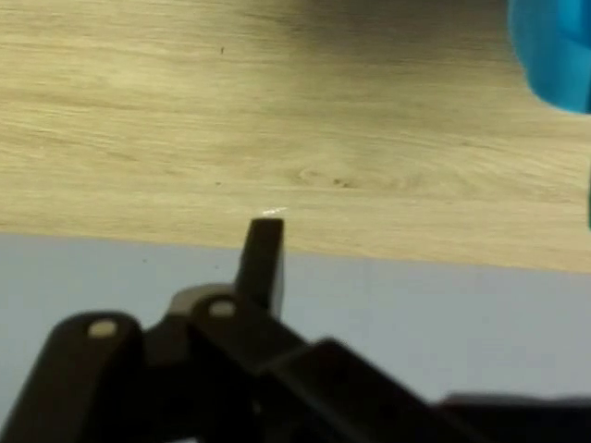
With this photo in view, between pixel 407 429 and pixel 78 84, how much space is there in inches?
11.21

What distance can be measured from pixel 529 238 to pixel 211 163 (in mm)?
207

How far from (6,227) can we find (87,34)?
20.6cm

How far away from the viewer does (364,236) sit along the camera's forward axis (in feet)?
1.437

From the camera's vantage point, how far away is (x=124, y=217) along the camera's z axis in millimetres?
434

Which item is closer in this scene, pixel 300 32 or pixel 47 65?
pixel 300 32

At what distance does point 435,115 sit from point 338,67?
5.9 centimetres

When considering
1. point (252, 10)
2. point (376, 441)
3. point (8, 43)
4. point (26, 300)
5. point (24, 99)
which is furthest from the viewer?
point (26, 300)

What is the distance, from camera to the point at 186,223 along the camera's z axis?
0.437 metres

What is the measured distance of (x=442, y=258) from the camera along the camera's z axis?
1.506 ft

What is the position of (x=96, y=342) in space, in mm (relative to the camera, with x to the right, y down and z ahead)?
(-30, 18, 106)

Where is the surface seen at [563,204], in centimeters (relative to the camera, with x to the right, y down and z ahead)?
(15.7, -1.0, 39.2)

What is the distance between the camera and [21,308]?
0.782 m

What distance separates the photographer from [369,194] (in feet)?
1.303

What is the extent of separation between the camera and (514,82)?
305 mm

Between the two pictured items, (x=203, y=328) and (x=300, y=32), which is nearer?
(x=203, y=328)

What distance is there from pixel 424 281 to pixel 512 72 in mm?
393

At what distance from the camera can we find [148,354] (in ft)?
0.372

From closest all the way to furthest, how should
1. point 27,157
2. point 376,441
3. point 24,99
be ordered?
point 376,441, point 24,99, point 27,157

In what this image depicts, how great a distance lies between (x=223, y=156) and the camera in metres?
0.372

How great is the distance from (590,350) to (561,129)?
36.6 centimetres

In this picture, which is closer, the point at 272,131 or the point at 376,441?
the point at 376,441

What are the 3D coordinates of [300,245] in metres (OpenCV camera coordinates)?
(0.003, 0.016, 0.456)
